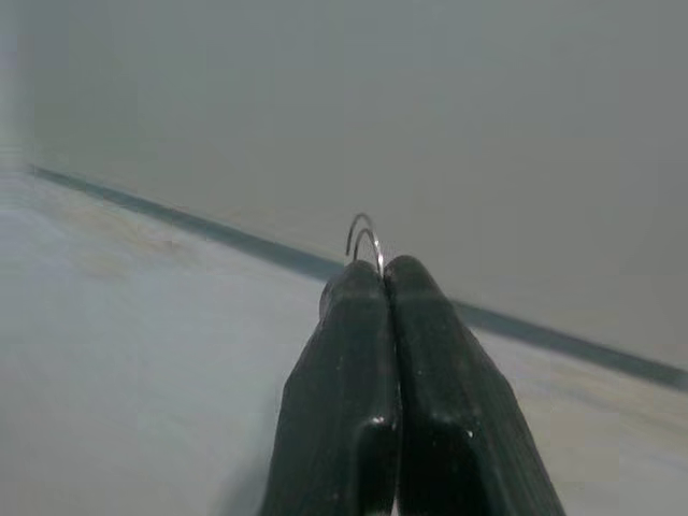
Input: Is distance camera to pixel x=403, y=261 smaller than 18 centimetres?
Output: yes
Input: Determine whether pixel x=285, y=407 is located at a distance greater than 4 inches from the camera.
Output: no
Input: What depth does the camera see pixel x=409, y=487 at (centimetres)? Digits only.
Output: 6.1
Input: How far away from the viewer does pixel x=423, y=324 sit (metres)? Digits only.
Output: 0.068
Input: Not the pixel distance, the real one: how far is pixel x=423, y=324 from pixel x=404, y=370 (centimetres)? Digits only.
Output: 0.8
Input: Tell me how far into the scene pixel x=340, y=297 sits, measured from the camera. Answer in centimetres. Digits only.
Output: 7.6
